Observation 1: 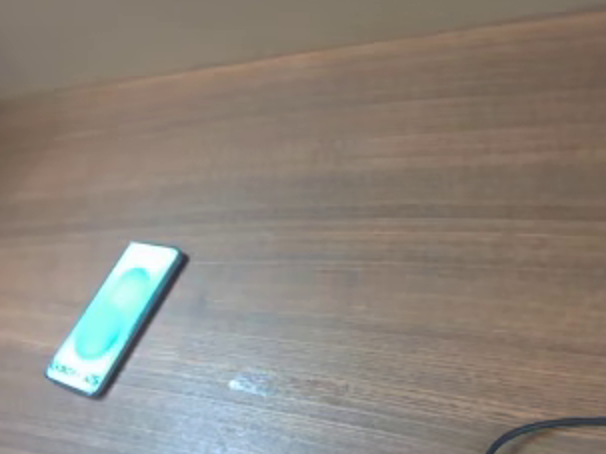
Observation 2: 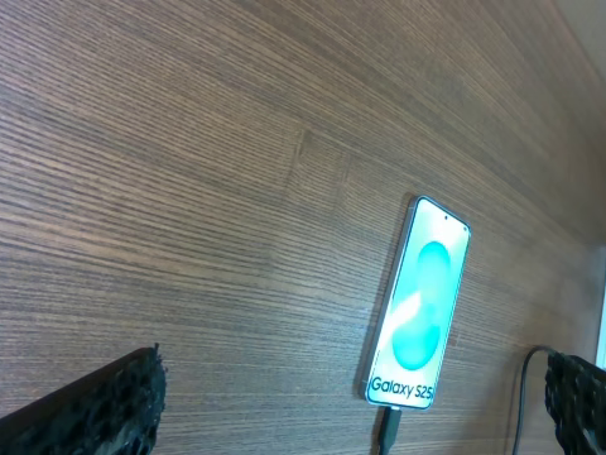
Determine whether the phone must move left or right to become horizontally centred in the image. left
